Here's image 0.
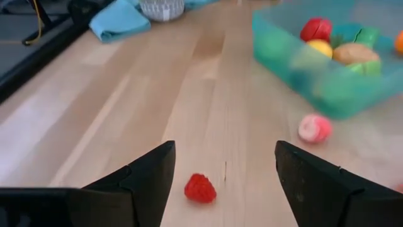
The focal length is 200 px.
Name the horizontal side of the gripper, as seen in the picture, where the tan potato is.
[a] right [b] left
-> a
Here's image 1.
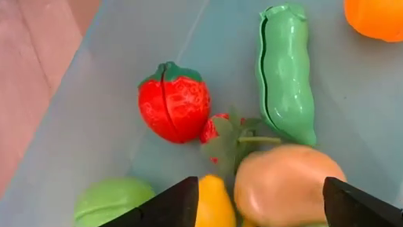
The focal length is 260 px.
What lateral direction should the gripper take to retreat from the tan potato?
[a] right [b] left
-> b
